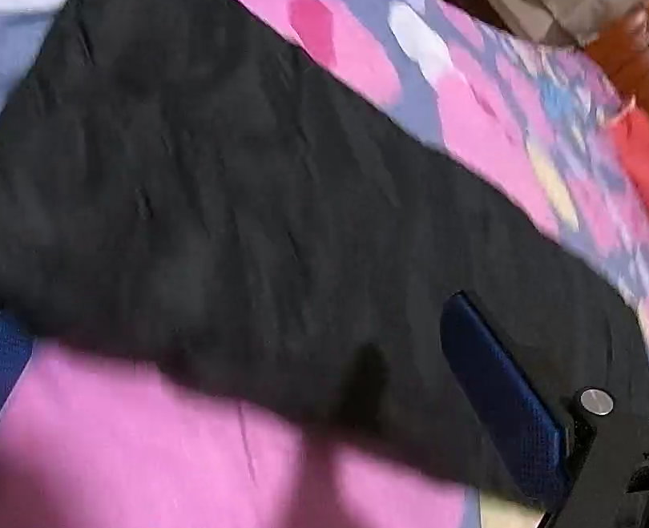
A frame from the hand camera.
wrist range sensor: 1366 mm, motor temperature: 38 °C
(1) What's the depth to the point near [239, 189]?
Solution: Along the camera's viewing axis, the point near [239, 189] is 5.2 inches out.
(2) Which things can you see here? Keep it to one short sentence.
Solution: A black piece of fabric, a colourful patterned cloth, part of a blue and black gripper, and something reddish-orange at the right edge.
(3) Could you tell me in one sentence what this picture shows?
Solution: A dark piece of fabric lies spread over a brightly patterned cloth, with a gripper's finger reaching in from the lower right.
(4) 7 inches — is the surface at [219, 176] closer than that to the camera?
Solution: Yes
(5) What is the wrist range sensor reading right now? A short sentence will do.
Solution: The wrist range sensor reads 1366 mm.
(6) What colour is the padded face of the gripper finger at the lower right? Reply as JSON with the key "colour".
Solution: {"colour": "blue"}
